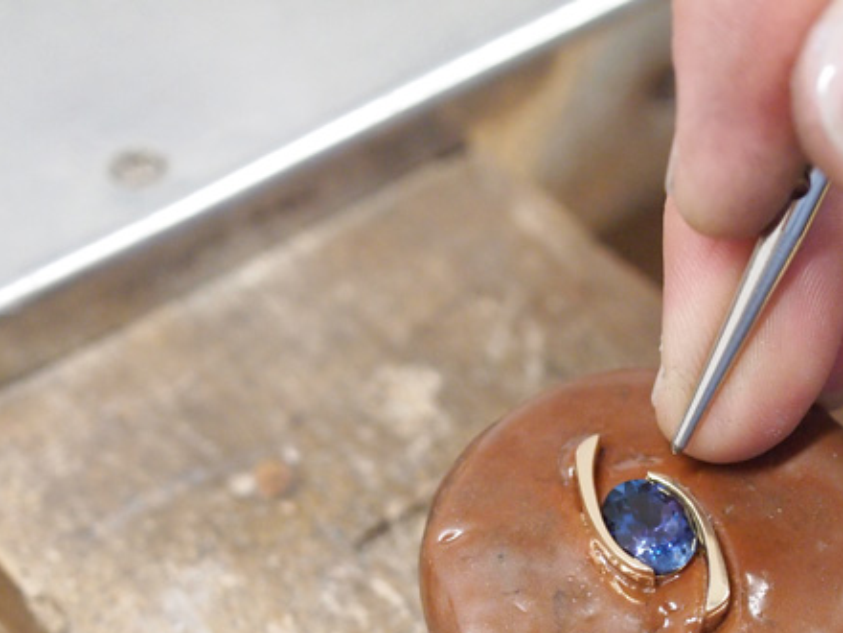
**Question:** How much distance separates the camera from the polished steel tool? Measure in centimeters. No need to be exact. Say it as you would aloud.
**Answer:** seventeen centimetres

